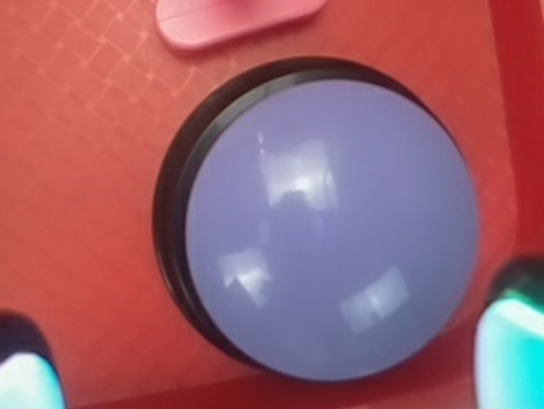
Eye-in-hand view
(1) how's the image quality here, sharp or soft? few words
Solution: Soft and slightly blurry
(2) Which of point (81, 176) and point (232, 160) is at the front, depth-wise?
Solution: point (232, 160)
(3) the depth at point (191, 71) in centimeters? Just the number.
Solution: 15.9
(4) In this picture, how far from the camera is point (402, 250) in centimeters? Just the number.
Solution: 13.1
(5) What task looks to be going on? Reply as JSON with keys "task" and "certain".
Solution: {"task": "possibly pressing or grasping the round domed object", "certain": false}
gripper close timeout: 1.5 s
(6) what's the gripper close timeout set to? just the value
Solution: 1.5 s
(7) Would the purple button located at (330, 232) be more than 30 centimetres from the camera in this shot?
Solution: Nope.
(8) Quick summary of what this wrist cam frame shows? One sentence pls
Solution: A round, glossy purple dome with a black rim sits on a red textured surface, with part of a pink object at the top and gripper tips at the lower edges.
